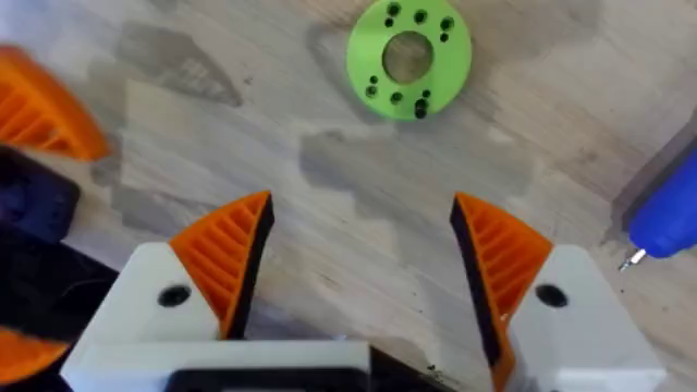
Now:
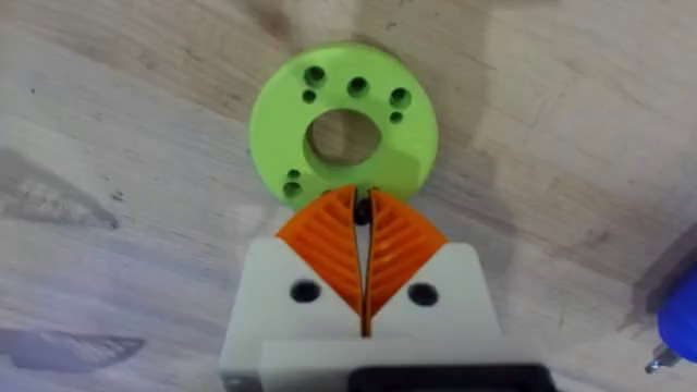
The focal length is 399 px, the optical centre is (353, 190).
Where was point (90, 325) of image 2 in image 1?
[194, 190]
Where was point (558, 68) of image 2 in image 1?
[564, 17]
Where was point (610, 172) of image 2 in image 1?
[597, 101]
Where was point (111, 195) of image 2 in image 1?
[244, 79]
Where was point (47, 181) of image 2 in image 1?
[202, 62]
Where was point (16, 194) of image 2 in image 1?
[178, 70]
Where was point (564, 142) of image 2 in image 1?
[566, 73]
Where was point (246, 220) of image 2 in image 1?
[334, 110]
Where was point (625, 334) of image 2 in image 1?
[605, 251]
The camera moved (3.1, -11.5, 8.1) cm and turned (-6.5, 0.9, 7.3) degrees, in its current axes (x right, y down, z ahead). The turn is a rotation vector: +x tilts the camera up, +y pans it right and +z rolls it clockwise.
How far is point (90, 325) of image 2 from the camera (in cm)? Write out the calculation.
Same point in image 1: (194, 190)
Lens distortion: small
Corrected for the turn = (194, 190) rotated by (6.5, -0.9, -7.3) degrees = (185, 165)
Shift in y = 165 - 325 = -160 px
Pixels from centre = 165 - 190 = -25 px
Depth = (focal length × move down - pixels from centre × move ahead) / shift = (399 × (-11.5) - (-25) × 8.1) / (-160) = (-4588.5 - (-202.5)) / (-160) = -4386 / (-160) = 27.4 cm
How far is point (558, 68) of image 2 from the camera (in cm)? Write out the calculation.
Same point in image 1: (564, 17)
Lens distortion: small
Corrected for the turn = (564, 17) rotated by (6.5, -0.9, -7.3) degrees = (541, -65)
Shift in y = -65 - 68 = -133 px
Pixels from centre = -65 - 190 = -255 px
Depth = (focal length × move down - pixels from centre × move ahead) / shift = (399 × (-11.5) - (-255) × 8.1) / (-133) = (-4588.5 - (-2065.5)) / (-133) = -2523 / (-133) = 19.0 cm
